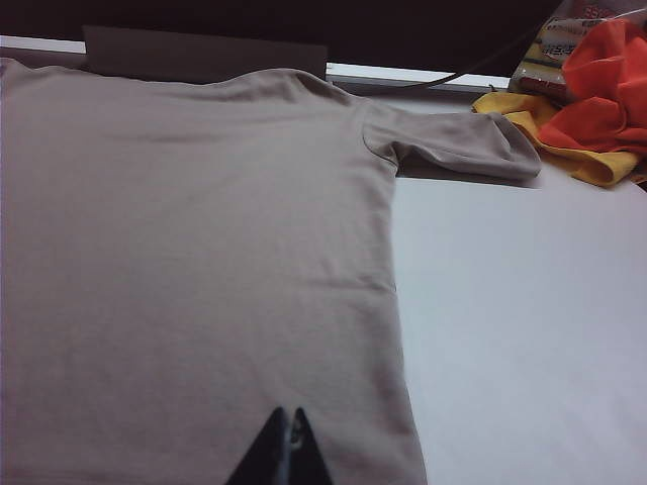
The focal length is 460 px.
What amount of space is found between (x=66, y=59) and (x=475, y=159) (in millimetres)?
656

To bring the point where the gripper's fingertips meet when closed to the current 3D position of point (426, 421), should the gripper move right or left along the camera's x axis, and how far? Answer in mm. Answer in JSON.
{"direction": "right", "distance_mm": 61}

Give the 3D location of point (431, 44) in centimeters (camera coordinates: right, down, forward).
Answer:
(16.2, -31.2, 73.5)

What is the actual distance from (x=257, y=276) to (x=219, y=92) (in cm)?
39.0

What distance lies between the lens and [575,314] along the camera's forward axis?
1.078 ft

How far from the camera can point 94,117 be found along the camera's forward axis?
0.55 metres

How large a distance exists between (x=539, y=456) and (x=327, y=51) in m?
0.65

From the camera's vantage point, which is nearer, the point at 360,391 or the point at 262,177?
the point at 360,391

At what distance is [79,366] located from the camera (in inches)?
10.28

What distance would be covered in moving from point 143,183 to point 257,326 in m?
0.22

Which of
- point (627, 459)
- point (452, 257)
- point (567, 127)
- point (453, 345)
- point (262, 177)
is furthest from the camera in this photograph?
point (567, 127)

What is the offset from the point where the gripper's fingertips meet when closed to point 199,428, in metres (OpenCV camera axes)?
(-0.057, 0.059, 0.140)

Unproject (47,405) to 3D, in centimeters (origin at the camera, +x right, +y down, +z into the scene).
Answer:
(-14.6, 8.6, 23.9)

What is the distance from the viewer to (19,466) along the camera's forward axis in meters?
0.21

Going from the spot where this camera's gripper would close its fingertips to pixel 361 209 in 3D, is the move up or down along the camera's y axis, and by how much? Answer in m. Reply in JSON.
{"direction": "up", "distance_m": 0.066}

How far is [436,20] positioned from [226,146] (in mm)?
409

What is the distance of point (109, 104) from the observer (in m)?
0.59

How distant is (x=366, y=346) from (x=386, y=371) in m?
0.02

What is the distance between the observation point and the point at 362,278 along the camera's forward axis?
1.123 feet

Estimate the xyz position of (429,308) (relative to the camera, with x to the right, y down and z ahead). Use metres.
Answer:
(0.070, 0.047, 0.322)

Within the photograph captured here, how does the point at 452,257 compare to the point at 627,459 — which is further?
the point at 452,257

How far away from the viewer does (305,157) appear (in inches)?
19.80

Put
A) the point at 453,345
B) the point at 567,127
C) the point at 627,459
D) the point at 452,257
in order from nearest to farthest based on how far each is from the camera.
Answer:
the point at 627,459 < the point at 453,345 < the point at 452,257 < the point at 567,127

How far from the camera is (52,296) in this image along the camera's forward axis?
11.98 inches

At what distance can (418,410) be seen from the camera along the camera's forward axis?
0.832 feet

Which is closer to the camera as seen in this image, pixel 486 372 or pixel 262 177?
pixel 486 372

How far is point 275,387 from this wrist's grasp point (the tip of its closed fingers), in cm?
17.1
